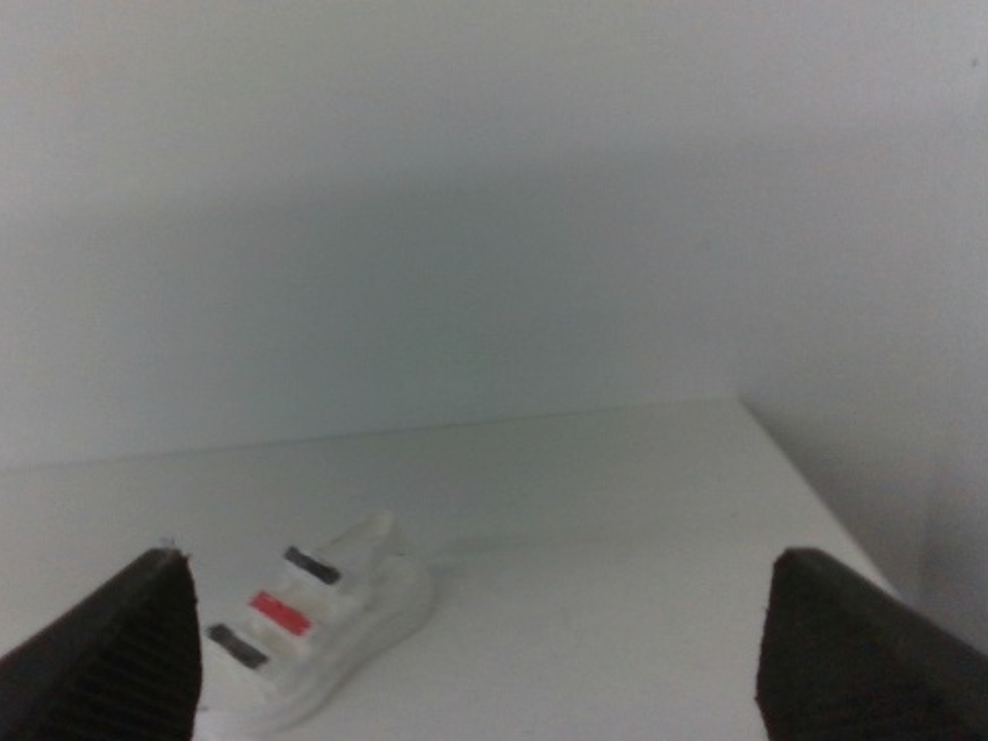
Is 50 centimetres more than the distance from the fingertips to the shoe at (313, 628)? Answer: yep
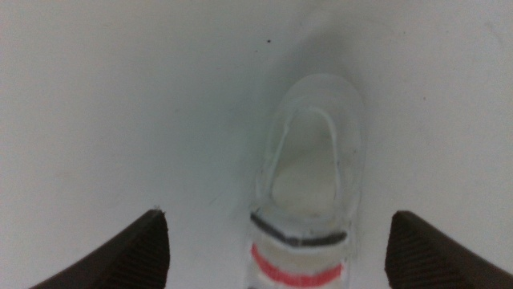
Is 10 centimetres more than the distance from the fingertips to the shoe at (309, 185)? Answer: yep
